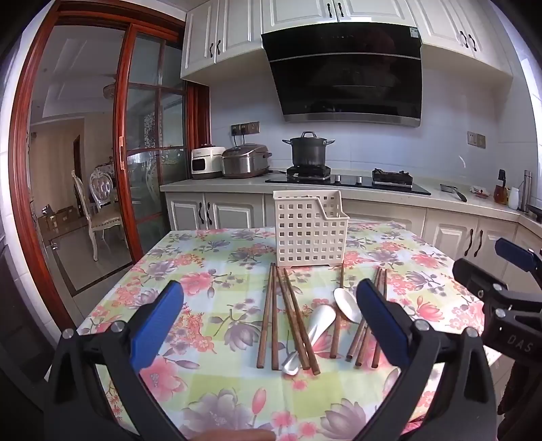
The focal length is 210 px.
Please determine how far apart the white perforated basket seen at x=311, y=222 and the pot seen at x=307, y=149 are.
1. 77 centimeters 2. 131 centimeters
1
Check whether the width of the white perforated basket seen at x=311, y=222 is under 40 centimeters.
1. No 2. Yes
2
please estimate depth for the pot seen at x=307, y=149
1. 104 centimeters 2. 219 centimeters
1
